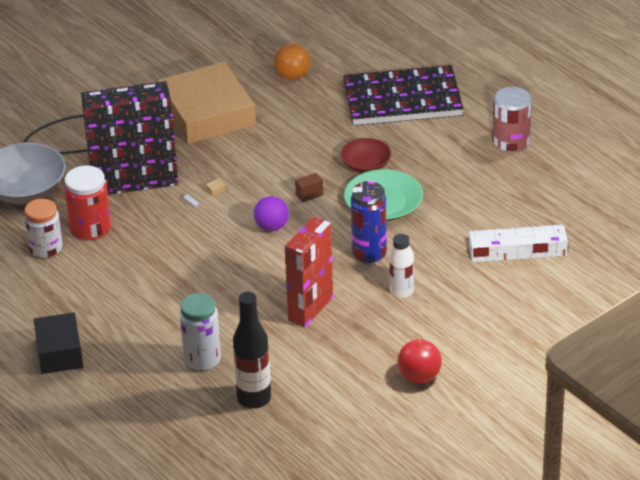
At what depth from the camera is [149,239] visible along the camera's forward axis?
14.170 feet

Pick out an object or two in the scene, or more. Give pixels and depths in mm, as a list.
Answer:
- box (58, 343): 4031 mm
- book (403, 95): 4615 mm

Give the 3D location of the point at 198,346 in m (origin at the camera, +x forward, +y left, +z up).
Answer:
(3.996, 0.212, -0.186)

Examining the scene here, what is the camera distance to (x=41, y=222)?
4.228m

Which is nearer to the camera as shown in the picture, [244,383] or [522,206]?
[244,383]

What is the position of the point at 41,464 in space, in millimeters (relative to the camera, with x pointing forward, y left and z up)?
(3875, 471, -380)

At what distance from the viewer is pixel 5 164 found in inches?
175.82

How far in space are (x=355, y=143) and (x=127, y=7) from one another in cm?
71.1

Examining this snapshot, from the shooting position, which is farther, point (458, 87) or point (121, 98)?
point (458, 87)

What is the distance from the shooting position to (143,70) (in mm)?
4734

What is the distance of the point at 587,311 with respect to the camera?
13.547 feet

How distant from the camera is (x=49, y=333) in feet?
13.293

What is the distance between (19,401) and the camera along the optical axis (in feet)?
13.104

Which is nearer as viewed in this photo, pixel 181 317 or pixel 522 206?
pixel 181 317

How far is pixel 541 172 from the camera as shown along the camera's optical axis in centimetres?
443.9

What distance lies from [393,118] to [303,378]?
75.7 centimetres

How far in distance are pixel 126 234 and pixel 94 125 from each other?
21.4 cm

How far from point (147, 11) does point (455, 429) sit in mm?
1413
